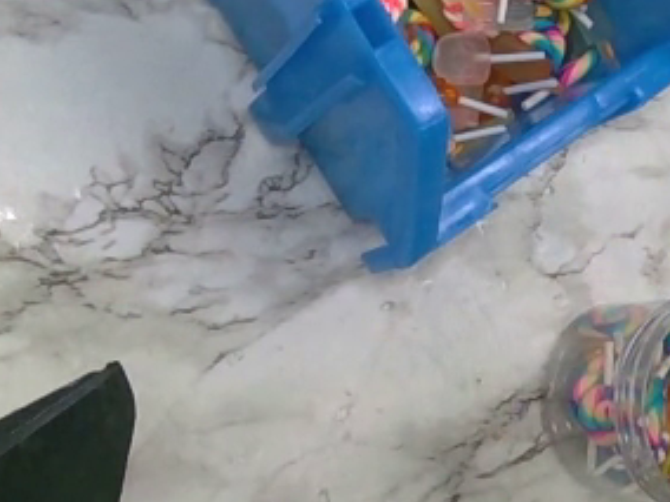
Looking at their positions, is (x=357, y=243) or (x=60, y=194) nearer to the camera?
(x=60, y=194)

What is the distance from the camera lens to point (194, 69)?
33.9 centimetres

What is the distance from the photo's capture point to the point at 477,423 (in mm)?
360

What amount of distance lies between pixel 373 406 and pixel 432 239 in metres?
0.09

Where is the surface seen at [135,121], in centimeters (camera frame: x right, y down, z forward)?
(-6.8, -4.5, 33.1)

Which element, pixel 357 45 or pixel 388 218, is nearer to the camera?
pixel 357 45

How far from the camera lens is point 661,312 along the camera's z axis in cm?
32.8

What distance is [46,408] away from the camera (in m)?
0.13

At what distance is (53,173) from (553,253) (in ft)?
0.64

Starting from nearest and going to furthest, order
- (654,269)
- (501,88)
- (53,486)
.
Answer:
1. (53,486)
2. (501,88)
3. (654,269)

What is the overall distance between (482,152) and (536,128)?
0.03m

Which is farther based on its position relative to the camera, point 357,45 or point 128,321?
point 128,321

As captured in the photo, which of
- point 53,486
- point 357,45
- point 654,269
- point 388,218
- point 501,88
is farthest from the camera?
point 654,269

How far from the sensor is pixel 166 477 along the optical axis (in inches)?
12.66

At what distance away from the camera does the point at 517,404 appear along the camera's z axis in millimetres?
366

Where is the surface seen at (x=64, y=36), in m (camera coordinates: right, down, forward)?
(-0.090, -0.072, 0.327)

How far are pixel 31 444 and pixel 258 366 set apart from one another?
0.22 m

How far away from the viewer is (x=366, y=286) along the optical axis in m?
0.35

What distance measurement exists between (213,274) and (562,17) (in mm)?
168

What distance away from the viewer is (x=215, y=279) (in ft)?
1.09

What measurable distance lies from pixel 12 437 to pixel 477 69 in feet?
0.86

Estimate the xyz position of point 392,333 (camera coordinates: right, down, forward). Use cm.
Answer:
(2.3, 3.2, 35.2)

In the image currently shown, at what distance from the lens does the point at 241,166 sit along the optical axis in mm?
341
